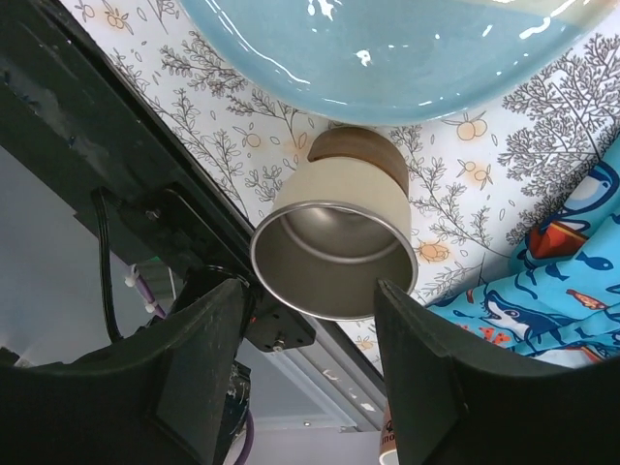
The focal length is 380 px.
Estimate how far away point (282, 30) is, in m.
0.182
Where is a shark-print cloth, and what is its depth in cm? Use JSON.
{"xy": [554, 312], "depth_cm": 23.1}
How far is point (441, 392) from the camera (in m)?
0.072
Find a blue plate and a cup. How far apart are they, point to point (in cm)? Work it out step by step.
Blue plate: at (360, 62), depth ≈ 18.5 cm
Cup: at (334, 234), depth ≈ 22.8 cm
Gap in the image plane ≈ 8.4 cm
Depth gap = 22.8 - 18.5 = 4.3 cm
Distance = √(gap in the image plane² + depth gap²) = √(8.4² + 4.3²) = 9.4 cm
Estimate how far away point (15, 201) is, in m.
0.320
